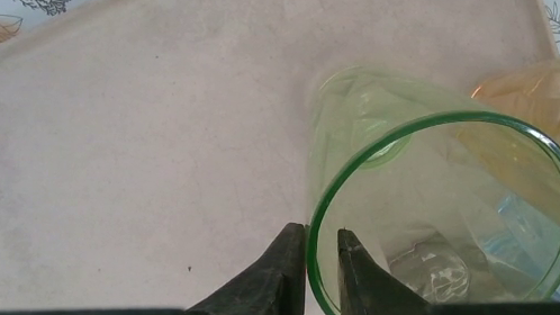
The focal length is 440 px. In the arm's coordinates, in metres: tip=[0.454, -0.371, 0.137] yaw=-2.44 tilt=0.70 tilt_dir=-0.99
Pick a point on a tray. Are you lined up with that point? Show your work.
Tray: pixel (131, 158)
Going straight down, the gripper lands at: (303, 177)
Gap right in the picture ≈ -0.100 m
Gap up in the picture ≈ 0.014 m
Picture right, in the arm's axes = (cos(yaw), sin(yaw)) = (cos(-2.44), sin(-2.44)) = (-0.764, -0.645)
Picture up, in the arm's axes = (-sin(yaw), cos(yaw)) = (0.645, -0.764)
Move = gap right * picture right + gap up * picture up = -0.100 * (-0.764, -0.645) + 0.014 * (0.645, -0.764) = (0.085, 0.054) m
Goal = tip + move = (0.454, -0.371) + (0.085, 0.054) = (0.539, -0.317) m
Length of the move = sqrt(0.085^2 + 0.054^2) = 0.101 m
Lined up (within 0.02 m)? 0.101 >= 0.02, so no
